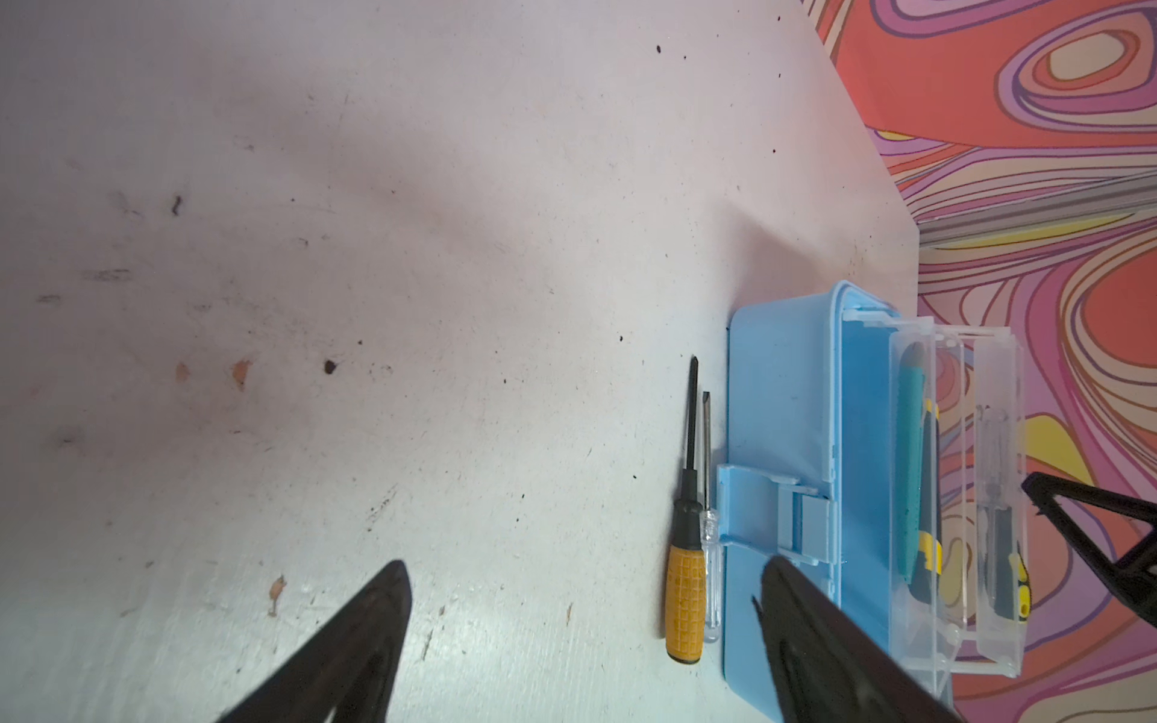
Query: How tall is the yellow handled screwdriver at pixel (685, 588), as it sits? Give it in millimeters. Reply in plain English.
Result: It stands 22 millimeters high.
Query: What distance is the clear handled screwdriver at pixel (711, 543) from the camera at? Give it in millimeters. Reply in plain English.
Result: Roughly 256 millimeters from the viewpoint.
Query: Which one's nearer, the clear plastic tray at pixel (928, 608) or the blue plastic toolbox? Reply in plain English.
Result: The blue plastic toolbox is nearer.
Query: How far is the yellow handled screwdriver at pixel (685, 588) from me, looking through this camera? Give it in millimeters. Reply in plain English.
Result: About 228 millimeters from the camera.
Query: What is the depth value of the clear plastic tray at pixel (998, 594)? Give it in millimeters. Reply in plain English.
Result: The camera is 316 millimeters from the clear plastic tray at pixel (998, 594).
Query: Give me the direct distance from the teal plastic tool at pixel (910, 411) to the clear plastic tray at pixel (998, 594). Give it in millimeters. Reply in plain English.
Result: Straight line: 173 millimeters.
